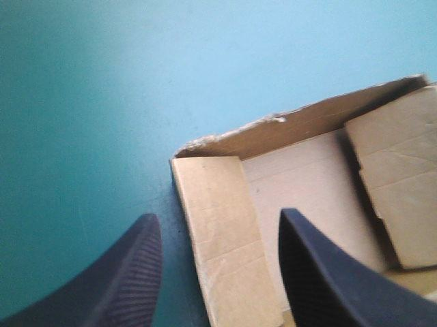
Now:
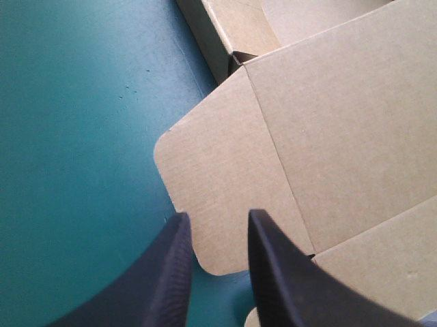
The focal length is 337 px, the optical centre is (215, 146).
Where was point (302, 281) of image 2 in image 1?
on the gripper
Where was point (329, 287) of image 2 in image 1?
on the gripper
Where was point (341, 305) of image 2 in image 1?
on the gripper
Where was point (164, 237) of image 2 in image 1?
on the gripper
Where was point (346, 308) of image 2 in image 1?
on the gripper
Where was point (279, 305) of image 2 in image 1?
on the gripper
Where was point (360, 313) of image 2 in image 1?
on the gripper
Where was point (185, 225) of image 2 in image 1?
on the gripper
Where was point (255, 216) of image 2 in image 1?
on the gripper
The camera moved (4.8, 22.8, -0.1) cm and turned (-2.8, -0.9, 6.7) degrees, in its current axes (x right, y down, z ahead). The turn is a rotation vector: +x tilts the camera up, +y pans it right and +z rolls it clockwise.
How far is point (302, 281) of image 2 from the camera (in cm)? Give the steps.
Same point in image 1: it moves with the camera, so can't triangulate
Depth by eye ≈ 7.3 cm
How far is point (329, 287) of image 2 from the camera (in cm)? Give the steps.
Same point in image 1: it moves with the camera, so can't triangulate
Depth by eye ≈ 7.1 cm
